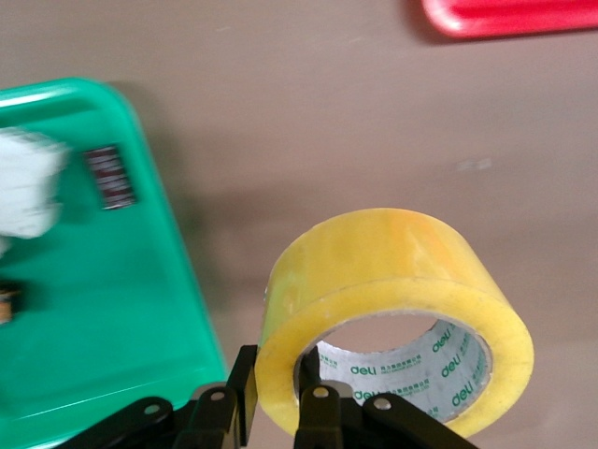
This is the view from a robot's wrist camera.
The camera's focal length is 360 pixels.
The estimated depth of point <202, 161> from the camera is thirty-two centimetres.
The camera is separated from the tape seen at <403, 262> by twelve centimetres.
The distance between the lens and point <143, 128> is thirty centimetres.
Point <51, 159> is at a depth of twenty-seven centimetres.
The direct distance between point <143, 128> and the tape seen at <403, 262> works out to twenty-six centimetres.
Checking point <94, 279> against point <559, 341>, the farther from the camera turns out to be point <559, 341>.
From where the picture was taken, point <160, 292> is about thirty-six centimetres away.
